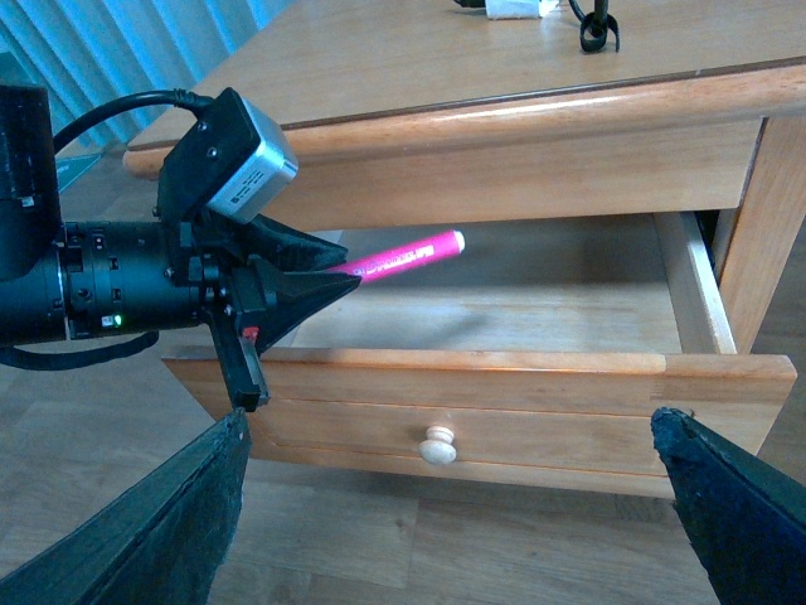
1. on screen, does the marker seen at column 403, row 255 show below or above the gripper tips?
Above.
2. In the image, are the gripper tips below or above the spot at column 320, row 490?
Above.
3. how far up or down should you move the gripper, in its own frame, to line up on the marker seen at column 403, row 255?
Down: 56 millimetres.
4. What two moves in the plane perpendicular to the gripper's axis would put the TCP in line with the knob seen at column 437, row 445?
Right: 13 millimetres, down: 162 millimetres.
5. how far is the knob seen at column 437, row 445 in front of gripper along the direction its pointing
153 millimetres.
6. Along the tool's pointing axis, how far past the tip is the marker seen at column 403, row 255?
207 millimetres.
